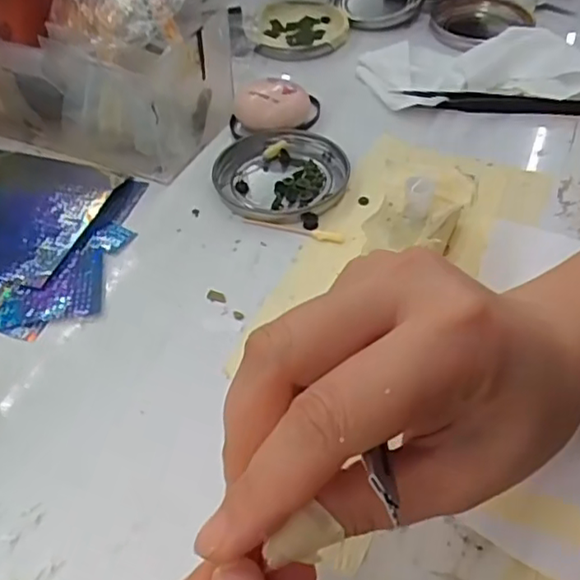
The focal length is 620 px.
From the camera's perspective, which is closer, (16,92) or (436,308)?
(436,308)

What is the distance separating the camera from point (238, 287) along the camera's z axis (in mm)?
319

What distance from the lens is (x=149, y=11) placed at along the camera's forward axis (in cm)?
39.5

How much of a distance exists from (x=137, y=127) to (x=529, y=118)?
257mm

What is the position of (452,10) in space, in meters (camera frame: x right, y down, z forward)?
(0.134, -0.229, 0.515)

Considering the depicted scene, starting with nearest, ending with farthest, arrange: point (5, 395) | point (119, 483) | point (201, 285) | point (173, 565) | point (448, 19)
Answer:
point (173, 565) < point (119, 483) < point (5, 395) < point (201, 285) < point (448, 19)

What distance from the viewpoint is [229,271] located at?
327 millimetres

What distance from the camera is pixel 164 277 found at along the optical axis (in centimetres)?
32.7

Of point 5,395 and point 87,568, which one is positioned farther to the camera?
point 5,395

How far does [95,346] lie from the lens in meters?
0.298

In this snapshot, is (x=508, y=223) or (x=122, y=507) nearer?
(x=122, y=507)

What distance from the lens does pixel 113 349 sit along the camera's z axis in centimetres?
29.8

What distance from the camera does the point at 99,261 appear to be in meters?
0.336

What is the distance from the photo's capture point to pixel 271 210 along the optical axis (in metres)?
0.357

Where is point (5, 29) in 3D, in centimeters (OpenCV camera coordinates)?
(-19.8, -18.1, 44.3)

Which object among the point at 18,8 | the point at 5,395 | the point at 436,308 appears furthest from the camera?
the point at 18,8

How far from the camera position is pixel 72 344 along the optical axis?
0.981ft

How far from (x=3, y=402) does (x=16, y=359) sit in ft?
0.080

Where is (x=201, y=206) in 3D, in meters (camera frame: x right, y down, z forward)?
(-0.051, -0.048, 0.361)

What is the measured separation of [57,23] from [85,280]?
0.198m

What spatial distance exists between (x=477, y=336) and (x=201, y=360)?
16.9 cm

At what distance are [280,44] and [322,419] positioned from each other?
0.416m
